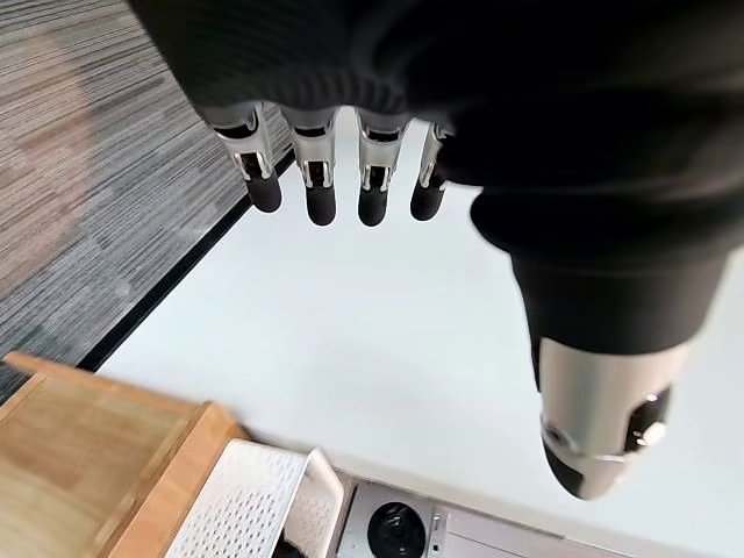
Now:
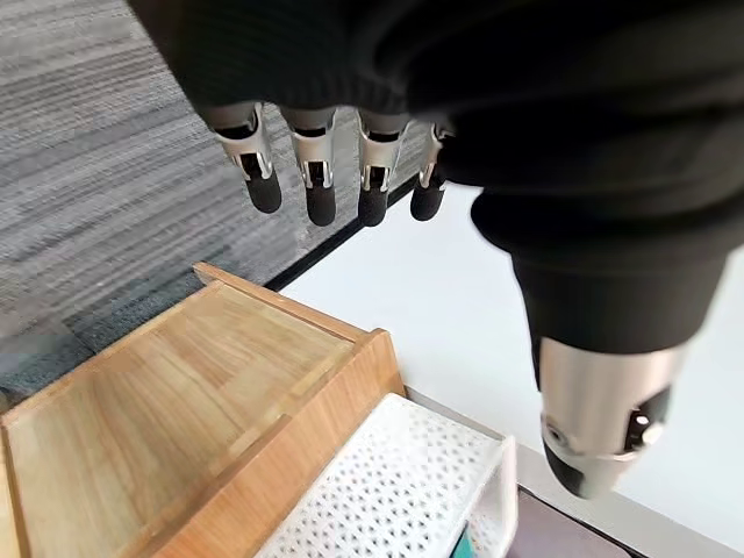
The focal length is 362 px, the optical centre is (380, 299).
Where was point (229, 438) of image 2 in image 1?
[92, 530]
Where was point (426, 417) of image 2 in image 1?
[258, 452]
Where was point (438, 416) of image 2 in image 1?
[267, 448]
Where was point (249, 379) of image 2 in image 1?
[98, 474]
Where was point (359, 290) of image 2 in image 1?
[197, 340]
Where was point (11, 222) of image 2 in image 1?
out of view
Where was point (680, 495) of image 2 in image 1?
[419, 456]
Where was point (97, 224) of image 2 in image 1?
out of view
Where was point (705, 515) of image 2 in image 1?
[430, 464]
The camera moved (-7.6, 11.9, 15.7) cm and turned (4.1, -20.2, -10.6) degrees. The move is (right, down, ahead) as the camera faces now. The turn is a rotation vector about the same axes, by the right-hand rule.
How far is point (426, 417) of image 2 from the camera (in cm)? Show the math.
In image 1: (258, 452)
Lens distortion: small
With the camera's turn undone = (258, 452) rotated by (-4.1, 20.2, 10.6) degrees = (361, 459)
Disparity in x = 361 − 426 = -65 px
Pixels from centre = 361 − 380 = -19 px
Depth = (focal length × move right − pixels from centre × move ahead) ÷ disparity = (362 × (-7.6) − (-19) × 15.7) ÷ (-65) = (-2751.2 − (-298.3)) ÷ (-65) = -2452.9 ÷ (-65) = 37.7 cm
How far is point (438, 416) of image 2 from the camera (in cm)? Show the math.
In image 1: (267, 448)
Lens distortion: small
With the camera's turn undone = (267, 448) rotated by (-4.1, 20.2, 10.6) degrees = (369, 458)
Disparity in x = 369 − 438 = -69 px
Pixels from centre = 369 − 380 = -11 px
Depth = (focal length × move right − pixels from centre × move ahead) ÷ disparity = (362 × (-7.6) − (-11) × 15.7) ÷ (-69) = (-2751.2 − (-172.7)) ÷ (-69) = -2578.5 ÷ (-69) = 37.4 cm
